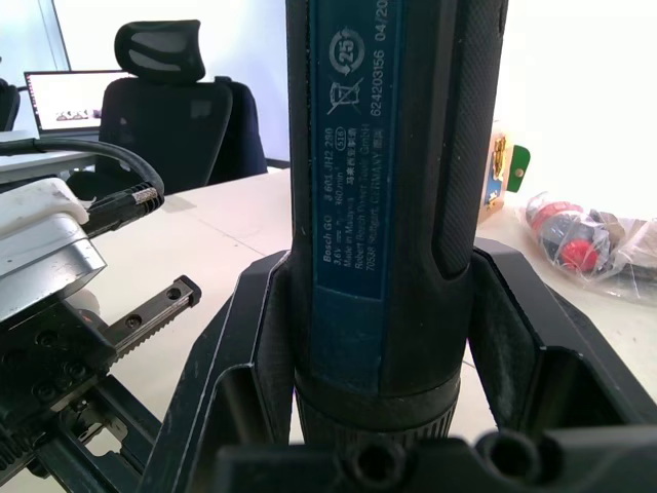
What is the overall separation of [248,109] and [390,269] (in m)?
0.987

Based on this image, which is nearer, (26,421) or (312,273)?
(312,273)

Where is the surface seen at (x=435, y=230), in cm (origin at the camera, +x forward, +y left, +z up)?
(6.6, -1.8, 0.2)

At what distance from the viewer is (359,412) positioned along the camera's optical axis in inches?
3.13

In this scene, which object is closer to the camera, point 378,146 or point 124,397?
point 378,146

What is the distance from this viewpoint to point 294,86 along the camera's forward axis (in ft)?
0.218

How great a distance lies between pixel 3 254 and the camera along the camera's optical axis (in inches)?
3.68

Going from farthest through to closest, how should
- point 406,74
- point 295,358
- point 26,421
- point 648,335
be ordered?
point 648,335 > point 26,421 > point 295,358 > point 406,74

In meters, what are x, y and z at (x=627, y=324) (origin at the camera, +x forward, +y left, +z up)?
(0.341, -0.258, -0.070)

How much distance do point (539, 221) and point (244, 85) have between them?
766 mm

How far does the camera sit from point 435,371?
77 millimetres

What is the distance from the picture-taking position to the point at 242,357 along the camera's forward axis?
0.062m

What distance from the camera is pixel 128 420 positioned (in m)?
0.136

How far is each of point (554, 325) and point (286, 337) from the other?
0.158 feet

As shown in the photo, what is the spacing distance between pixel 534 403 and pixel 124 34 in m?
1.175

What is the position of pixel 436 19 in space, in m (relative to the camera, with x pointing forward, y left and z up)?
(0.057, -0.015, 0.032)

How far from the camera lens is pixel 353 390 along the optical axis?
0.257ft

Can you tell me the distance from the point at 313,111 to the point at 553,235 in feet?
1.378

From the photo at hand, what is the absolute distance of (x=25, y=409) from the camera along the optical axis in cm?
12.0

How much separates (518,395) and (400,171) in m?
0.041

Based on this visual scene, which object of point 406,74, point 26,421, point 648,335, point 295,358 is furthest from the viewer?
point 648,335

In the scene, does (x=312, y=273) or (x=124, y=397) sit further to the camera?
(x=124, y=397)

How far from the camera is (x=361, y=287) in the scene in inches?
2.74
